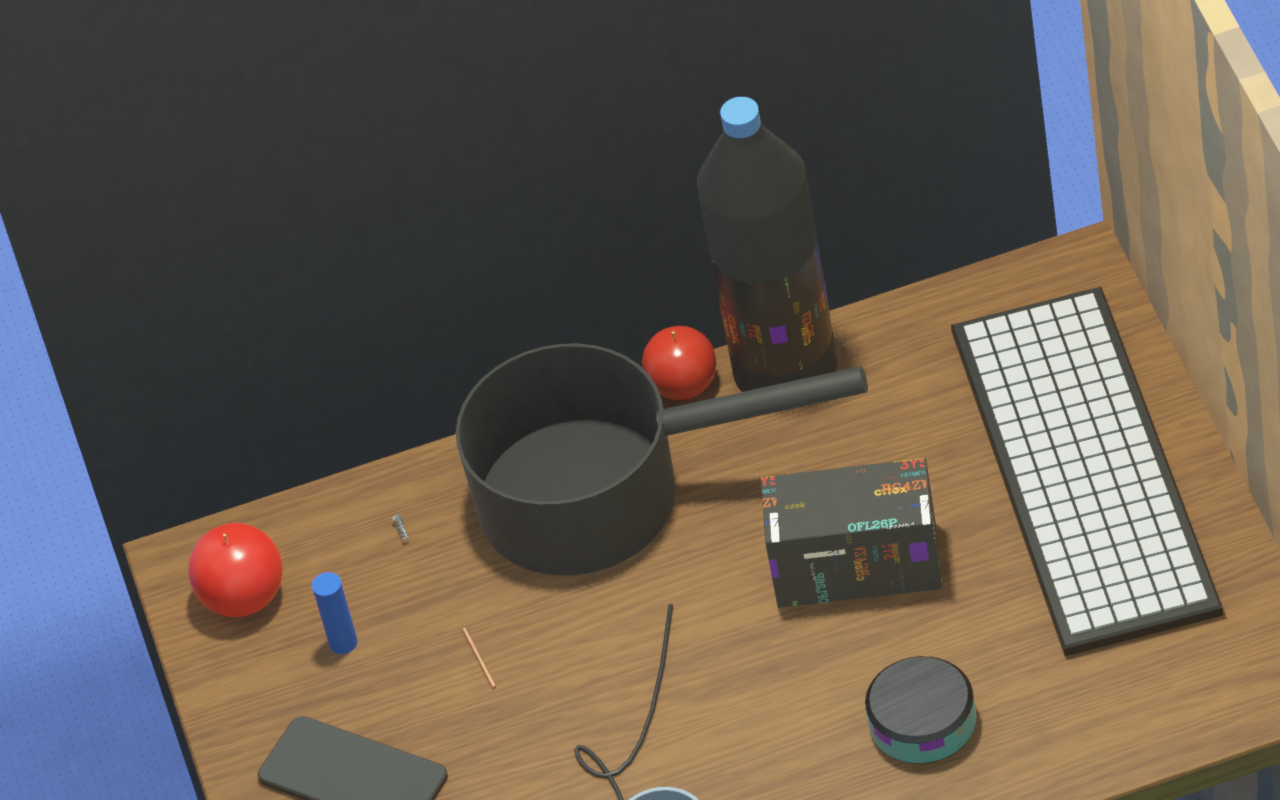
Is the cylinder at <334, 613> at less than 890 cm from the camera? yes
The keyboard at <1085, 472> — depth (cm)? 433
If you measured straight from the keyboard at <1085, 472> to the cylinder at <334, 613> with a ruler, what would you get (cm)? 62
